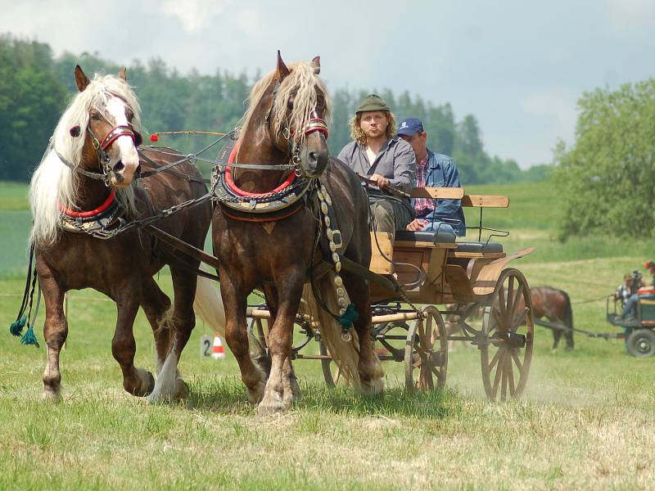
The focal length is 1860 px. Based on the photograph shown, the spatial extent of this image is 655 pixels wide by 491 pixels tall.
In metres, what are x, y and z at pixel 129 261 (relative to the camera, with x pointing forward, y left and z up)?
(12.47, 1.33, -0.11)

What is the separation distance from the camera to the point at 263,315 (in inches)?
595

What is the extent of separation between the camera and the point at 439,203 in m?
16.3

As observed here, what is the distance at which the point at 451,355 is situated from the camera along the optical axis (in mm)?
35356

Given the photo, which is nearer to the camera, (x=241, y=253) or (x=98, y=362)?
(x=241, y=253)

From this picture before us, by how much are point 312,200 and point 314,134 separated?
1083 mm

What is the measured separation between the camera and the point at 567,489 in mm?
8403

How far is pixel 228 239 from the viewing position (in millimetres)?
12006

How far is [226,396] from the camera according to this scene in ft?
46.2

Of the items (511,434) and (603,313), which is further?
(603,313)

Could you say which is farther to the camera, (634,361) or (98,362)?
(634,361)

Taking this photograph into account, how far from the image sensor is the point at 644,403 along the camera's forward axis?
15692 millimetres

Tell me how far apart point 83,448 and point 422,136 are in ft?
25.3

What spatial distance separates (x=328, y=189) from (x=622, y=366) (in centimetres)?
1847

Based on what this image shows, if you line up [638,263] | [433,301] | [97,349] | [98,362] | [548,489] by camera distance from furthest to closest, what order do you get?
[638,263]
[97,349]
[98,362]
[433,301]
[548,489]

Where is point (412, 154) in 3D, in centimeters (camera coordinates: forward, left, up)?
(1499, -68, 74)

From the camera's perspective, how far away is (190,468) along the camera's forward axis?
29.1ft

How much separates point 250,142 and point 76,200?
1199 mm

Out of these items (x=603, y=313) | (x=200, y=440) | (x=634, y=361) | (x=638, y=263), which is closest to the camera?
(x=200, y=440)

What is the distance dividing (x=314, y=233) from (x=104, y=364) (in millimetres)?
8660

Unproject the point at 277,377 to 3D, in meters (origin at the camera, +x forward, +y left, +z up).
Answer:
(11.80, 0.32, -0.84)

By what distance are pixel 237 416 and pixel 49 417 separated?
138 cm

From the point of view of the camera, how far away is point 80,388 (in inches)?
599
